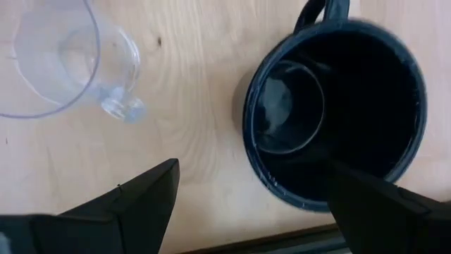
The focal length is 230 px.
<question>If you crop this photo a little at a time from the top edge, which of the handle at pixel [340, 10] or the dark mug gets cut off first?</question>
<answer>The handle</answer>
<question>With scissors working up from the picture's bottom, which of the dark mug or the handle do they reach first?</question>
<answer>The dark mug</answer>
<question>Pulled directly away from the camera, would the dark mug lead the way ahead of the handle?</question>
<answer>Yes</answer>
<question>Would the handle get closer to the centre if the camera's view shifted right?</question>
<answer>Yes</answer>
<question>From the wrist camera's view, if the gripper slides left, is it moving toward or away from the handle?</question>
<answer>Away from</answer>
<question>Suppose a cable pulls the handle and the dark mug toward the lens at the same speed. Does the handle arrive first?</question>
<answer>Yes</answer>
